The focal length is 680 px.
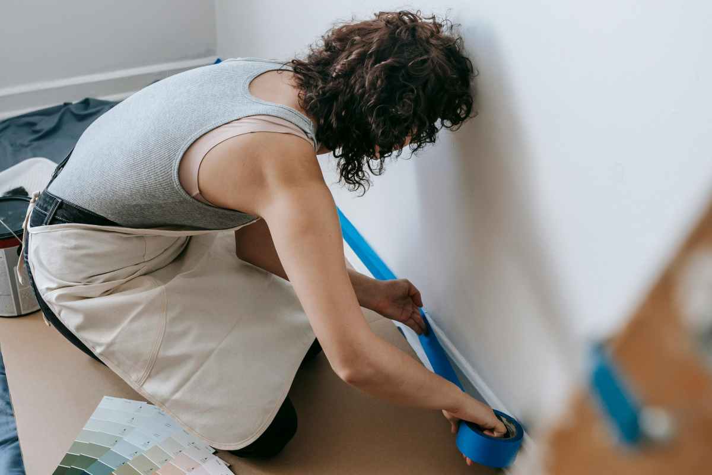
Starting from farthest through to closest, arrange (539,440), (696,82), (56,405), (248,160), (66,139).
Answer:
(66,139) > (56,405) > (539,440) > (248,160) > (696,82)

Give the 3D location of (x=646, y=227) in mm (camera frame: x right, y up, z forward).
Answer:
(434, 15, 1017)

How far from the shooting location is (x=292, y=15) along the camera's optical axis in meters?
2.18

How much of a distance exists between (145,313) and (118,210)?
0.77ft

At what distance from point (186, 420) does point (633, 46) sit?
1.12 metres

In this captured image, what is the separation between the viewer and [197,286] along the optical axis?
152 centimetres

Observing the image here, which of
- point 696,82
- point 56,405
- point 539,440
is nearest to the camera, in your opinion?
point 696,82

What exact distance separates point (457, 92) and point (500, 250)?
35 cm

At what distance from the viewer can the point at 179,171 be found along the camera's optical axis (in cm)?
121

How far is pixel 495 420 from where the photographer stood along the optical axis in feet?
4.57

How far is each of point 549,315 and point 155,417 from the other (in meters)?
0.94

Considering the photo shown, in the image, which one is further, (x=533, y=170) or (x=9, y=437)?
(x=9, y=437)

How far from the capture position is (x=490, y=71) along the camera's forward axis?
128 centimetres

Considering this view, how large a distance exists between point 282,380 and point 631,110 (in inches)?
36.1

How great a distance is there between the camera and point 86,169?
1.36m

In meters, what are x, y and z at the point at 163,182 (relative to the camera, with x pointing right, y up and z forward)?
(-0.35, 0.10, 1.24)

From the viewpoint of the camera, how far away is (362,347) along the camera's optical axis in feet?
3.83

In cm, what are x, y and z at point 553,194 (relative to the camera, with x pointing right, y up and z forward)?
(35, 8, 120)

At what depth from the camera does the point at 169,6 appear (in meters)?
2.73

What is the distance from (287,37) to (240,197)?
1.23 m

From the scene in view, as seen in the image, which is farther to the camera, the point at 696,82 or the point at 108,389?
the point at 108,389

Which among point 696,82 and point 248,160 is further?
point 248,160

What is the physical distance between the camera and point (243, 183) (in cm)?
114
